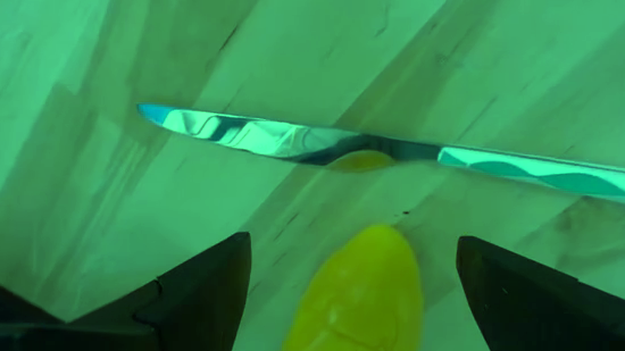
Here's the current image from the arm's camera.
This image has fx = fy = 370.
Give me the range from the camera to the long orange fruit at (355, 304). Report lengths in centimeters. 12.3cm or so.
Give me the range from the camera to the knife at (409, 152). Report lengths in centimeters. Looks like 13.8cm.
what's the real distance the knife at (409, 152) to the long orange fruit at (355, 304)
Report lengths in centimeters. I'd say 5.9cm.
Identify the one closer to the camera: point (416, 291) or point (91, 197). Point (416, 291), it seems.
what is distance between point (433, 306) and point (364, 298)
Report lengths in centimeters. Best guess: 6.7cm.
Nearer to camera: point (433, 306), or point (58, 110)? point (58, 110)
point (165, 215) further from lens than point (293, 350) Yes
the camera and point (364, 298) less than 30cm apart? Yes
